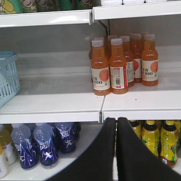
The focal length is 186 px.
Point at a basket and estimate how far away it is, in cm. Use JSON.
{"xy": [5, 79], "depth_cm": 66.0}
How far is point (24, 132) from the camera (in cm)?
71.7
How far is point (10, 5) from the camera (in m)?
0.512
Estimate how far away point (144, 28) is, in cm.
81.9
